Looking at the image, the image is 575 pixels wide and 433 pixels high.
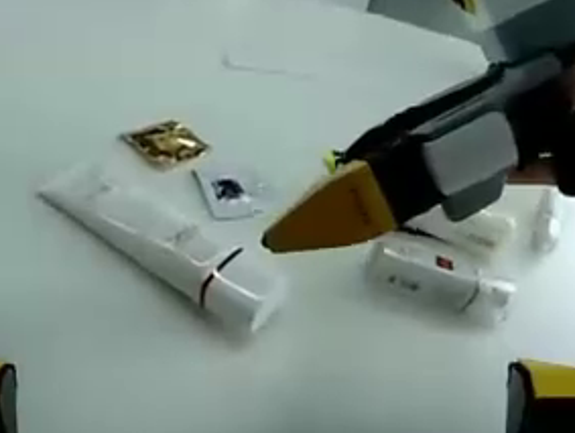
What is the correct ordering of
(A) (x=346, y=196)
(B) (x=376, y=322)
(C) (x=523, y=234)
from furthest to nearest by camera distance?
(C) (x=523, y=234), (B) (x=376, y=322), (A) (x=346, y=196)

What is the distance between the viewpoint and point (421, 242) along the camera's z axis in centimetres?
36.6

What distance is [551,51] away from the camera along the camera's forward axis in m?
0.146

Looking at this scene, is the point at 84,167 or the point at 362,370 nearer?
the point at 362,370

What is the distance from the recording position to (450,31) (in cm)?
292.9

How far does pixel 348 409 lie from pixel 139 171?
9.47 inches

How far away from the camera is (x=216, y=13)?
75.9 centimetres

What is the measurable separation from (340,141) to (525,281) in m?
0.249

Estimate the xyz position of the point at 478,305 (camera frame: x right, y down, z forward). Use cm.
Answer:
(14.6, 7.1, 30.2)

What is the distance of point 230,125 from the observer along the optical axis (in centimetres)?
43.4

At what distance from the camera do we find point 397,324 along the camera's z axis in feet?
0.942

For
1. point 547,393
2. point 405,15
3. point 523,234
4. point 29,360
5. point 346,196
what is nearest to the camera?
point 547,393

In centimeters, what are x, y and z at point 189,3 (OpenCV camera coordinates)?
(-19.6, -43.1, 77.9)

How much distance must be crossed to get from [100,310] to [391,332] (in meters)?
0.187

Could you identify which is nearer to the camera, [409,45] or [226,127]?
[226,127]

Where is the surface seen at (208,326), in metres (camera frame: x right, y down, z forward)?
(-0.046, 0.066, 0.246)

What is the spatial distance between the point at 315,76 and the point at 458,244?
0.353 metres

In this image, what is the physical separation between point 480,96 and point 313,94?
418 mm

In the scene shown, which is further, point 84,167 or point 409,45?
point 409,45

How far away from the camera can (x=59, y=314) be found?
0.219m

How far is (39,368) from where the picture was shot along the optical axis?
18.9cm

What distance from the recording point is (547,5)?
0.443 ft

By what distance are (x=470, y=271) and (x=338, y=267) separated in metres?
0.101
